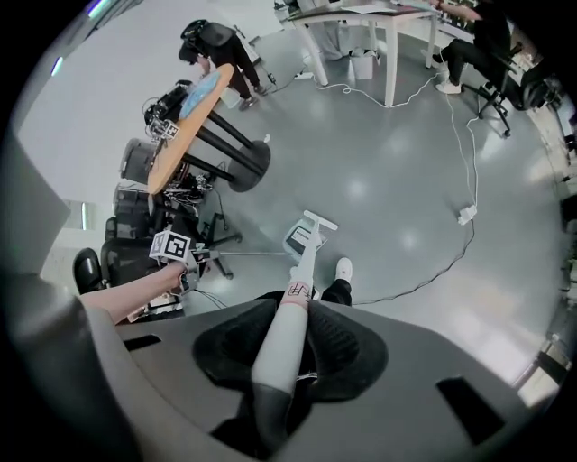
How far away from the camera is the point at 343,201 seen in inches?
35.81

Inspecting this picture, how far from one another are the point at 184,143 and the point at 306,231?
3.006ft

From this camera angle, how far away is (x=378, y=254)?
0.784 meters

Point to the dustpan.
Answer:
(295,241)

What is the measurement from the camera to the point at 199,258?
0.382 m

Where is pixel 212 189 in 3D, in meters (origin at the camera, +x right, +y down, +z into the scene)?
(-1.009, -0.517, 1.635)

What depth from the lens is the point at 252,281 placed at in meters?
1.210

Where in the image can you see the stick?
(283, 334)

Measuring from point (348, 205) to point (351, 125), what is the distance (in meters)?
0.693

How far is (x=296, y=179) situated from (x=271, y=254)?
665 mm

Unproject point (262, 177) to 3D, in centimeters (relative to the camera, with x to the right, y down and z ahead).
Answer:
(-24.5, -49.9, 125.7)

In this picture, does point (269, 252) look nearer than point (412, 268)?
No

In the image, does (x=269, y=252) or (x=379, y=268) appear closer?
(x=379, y=268)

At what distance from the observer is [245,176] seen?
1.361 metres

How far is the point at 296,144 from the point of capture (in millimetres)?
1120

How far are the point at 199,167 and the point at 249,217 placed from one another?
27.88 inches

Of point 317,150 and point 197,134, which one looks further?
point 317,150

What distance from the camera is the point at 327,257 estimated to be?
93.2cm

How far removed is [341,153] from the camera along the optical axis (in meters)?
0.934
